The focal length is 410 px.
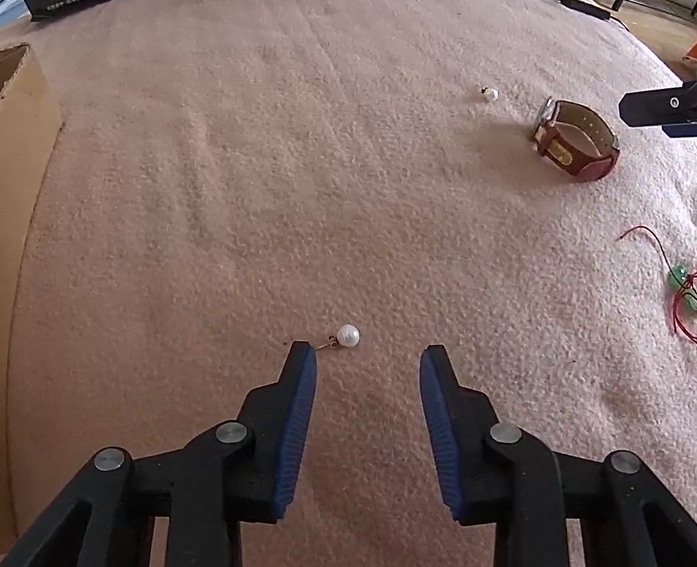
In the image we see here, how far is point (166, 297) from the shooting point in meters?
0.16

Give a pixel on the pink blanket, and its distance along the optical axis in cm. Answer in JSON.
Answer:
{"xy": [362, 164], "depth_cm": 20.0}

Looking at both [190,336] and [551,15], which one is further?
[551,15]

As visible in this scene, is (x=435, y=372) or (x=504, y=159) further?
(x=504, y=159)

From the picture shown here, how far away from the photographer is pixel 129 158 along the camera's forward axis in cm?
19.3

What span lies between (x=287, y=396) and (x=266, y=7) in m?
0.31

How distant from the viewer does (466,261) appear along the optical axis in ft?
0.58

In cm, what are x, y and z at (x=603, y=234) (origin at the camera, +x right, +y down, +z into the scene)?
(13.9, -2.4, 19.2)

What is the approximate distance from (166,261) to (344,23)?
0.23 metres

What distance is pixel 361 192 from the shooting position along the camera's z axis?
19.1cm

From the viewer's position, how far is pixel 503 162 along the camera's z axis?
209 mm

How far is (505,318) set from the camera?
16.7 centimetres

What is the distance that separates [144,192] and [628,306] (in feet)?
0.83

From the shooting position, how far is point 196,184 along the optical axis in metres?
0.19

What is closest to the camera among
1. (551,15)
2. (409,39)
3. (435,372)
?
(435,372)

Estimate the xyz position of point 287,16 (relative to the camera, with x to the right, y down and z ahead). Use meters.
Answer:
(-0.050, -0.206, 0.267)

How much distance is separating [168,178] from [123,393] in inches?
4.23

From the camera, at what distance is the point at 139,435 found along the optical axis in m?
0.13
